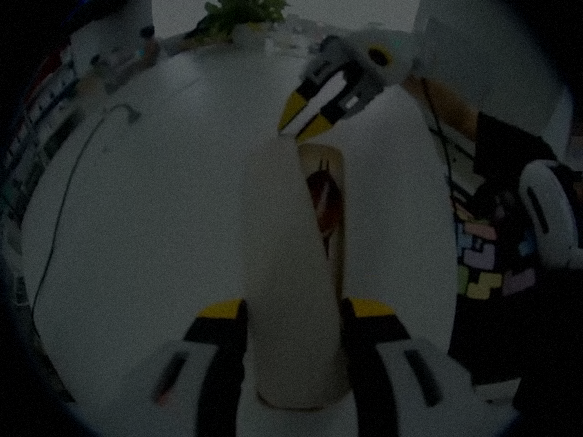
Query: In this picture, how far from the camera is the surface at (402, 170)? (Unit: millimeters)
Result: approximately 231 mm
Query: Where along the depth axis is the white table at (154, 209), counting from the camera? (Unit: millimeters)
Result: approximately 165 mm
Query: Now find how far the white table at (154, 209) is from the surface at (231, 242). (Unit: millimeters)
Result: approximately 103 mm
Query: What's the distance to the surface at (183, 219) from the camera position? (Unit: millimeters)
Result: approximately 164 mm
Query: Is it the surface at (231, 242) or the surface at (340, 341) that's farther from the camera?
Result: the surface at (231, 242)
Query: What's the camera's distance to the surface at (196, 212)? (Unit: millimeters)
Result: approximately 169 mm
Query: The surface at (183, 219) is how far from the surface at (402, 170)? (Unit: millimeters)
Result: approximately 274 mm
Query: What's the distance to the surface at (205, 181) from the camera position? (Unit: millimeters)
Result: approximately 189 mm
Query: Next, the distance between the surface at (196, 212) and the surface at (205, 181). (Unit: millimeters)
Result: approximately 40 mm
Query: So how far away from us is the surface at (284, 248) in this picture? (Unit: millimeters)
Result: approximately 123 mm
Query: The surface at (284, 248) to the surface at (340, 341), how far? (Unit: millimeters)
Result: approximately 68 mm
